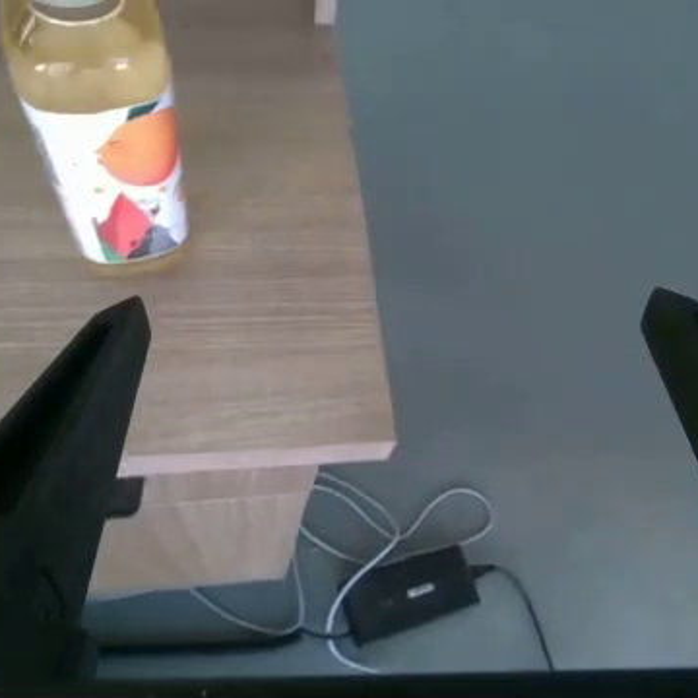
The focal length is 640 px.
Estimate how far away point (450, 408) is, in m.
1.19
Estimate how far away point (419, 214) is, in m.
1.40
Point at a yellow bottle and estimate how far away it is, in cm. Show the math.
Pixel: (84, 45)
Edges: (36, 135), (173, 119)
Apparent size = √((173 − 36)² + (135 − 119)²) = 138 px
True size ≈ 5.5 cm
Distance from the camera = focal length × true size ÷ apparent size = 640 × 5.5 ÷ 138 = 25.5 cm
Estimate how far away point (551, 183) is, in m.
1.50
